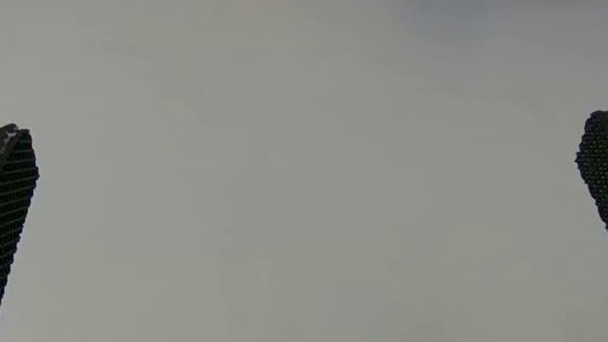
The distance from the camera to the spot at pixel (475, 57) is 439 mm.
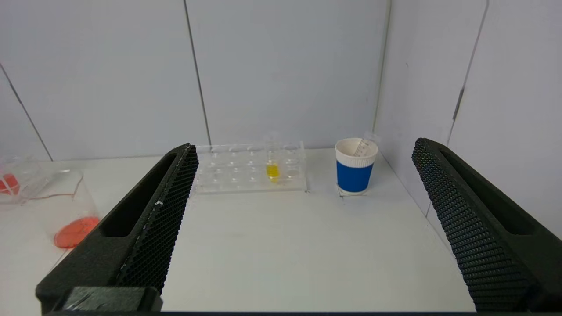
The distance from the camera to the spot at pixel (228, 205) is 534 mm.
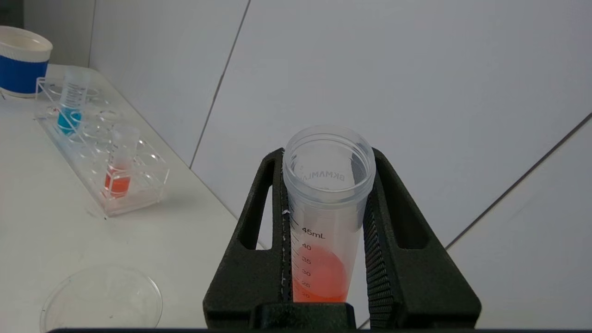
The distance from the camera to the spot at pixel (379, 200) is 98 mm.
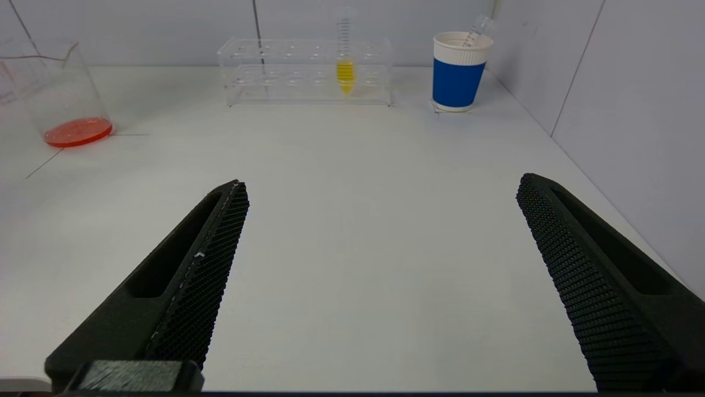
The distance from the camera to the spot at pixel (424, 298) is 259 mm.
